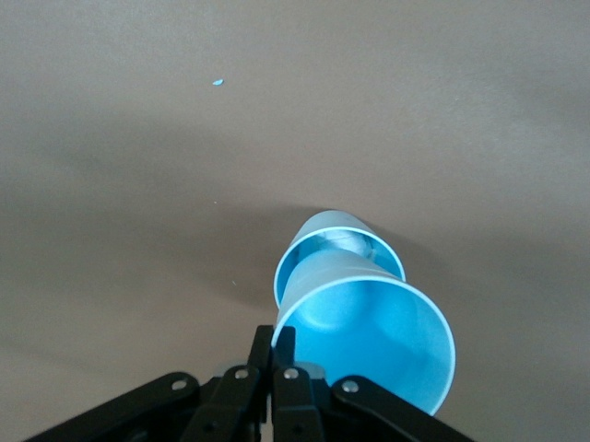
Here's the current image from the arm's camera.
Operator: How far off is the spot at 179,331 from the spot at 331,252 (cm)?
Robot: Around 18.1 cm, point to point.
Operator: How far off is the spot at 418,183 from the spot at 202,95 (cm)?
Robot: Around 17.3 cm, point to point.
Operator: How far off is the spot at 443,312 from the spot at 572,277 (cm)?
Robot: Around 10.3 cm, point to point.
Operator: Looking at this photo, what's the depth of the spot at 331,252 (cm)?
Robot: Close to 20.7 cm.
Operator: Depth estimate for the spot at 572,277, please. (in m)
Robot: The spot at 572,277 sits about 0.281 m away.
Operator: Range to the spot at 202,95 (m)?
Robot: Maybe 0.258 m.
